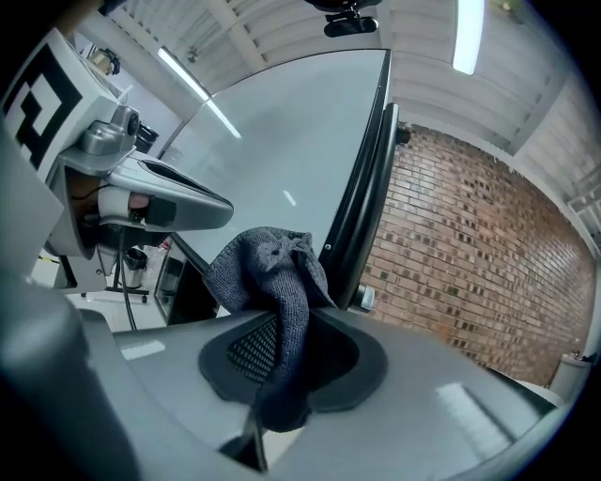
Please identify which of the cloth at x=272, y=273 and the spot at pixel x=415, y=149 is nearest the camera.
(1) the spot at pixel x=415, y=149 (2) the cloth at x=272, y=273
(2) the cloth at x=272, y=273
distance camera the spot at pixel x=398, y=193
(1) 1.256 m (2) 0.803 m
(2) 0.803 m
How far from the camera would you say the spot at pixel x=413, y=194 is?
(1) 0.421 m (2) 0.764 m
(2) 0.764 m
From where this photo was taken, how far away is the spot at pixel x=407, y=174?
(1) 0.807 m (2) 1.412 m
(1) 0.807 m
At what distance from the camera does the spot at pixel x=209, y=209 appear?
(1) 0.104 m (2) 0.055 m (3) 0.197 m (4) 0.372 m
(1) 0.104 m
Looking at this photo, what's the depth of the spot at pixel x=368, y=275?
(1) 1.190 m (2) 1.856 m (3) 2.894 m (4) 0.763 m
(4) 0.763 m
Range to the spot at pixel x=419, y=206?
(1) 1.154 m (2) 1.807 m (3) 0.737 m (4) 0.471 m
(3) 0.737 m
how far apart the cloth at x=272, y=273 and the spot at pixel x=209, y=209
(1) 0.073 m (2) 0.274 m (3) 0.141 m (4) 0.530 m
(1) 0.073 m
